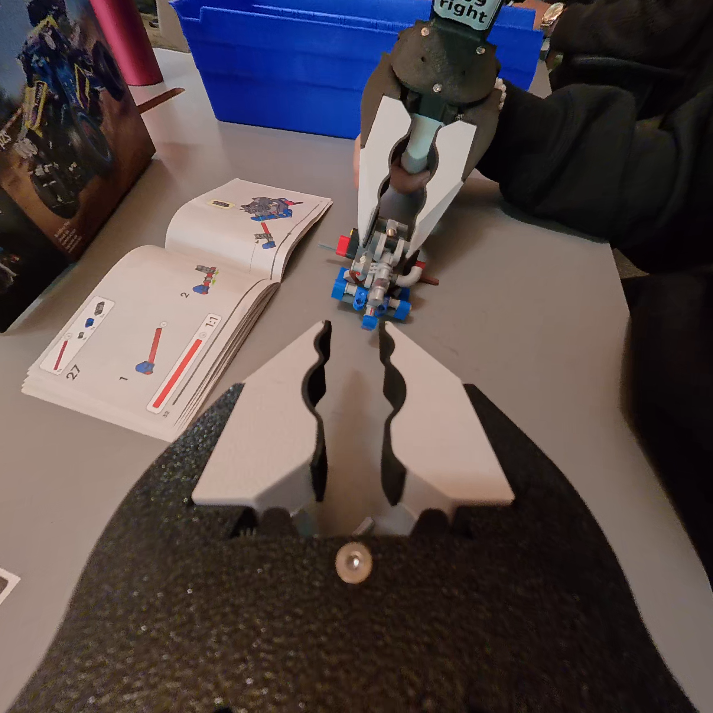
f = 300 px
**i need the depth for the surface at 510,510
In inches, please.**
2.4 in

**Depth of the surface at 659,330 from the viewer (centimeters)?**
20.8 cm

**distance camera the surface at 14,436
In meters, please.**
0.163 m

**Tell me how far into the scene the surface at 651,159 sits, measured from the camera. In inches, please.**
10.4 in

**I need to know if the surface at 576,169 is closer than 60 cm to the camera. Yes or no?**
yes

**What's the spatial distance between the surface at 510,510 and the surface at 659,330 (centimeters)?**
23.6 cm

